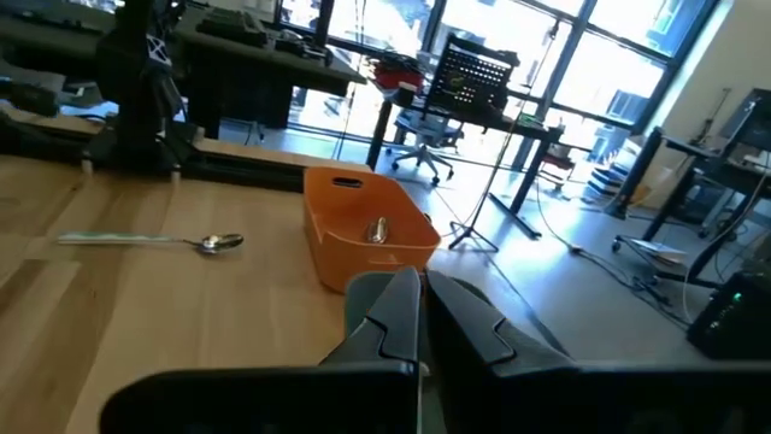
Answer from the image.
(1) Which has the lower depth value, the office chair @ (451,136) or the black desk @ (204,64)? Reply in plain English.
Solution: I'd say the black desk.
